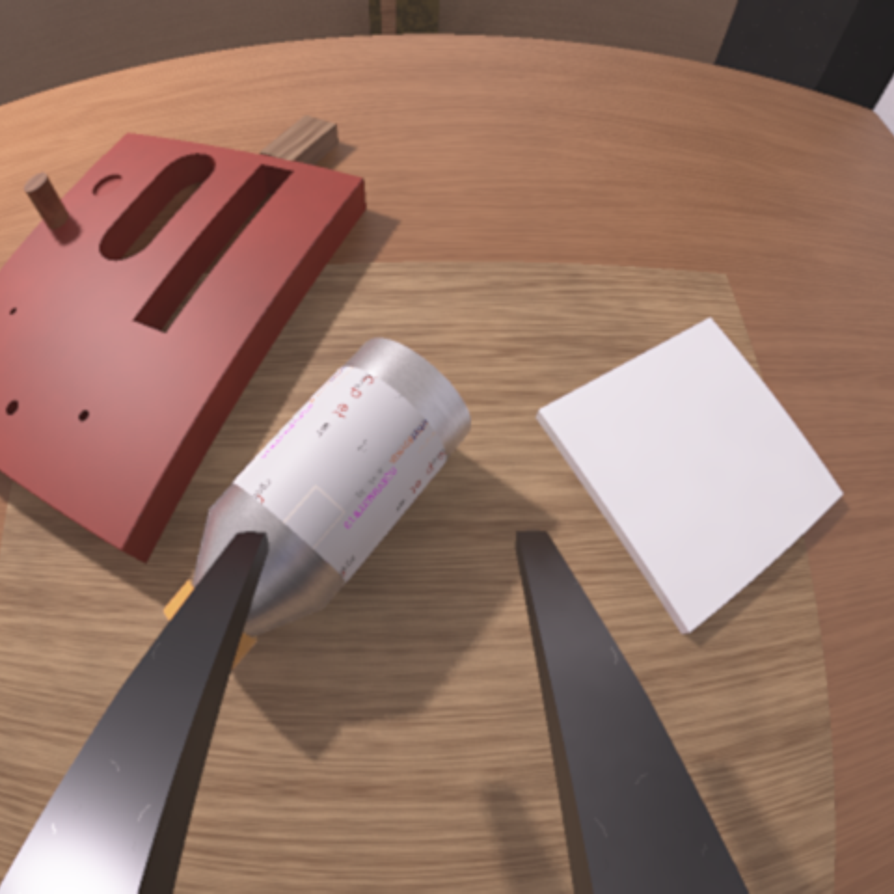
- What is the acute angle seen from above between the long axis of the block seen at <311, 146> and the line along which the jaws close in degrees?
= 59
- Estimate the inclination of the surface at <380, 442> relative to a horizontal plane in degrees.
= 26
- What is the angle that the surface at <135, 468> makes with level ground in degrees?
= 0
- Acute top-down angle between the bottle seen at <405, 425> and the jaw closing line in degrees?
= 52
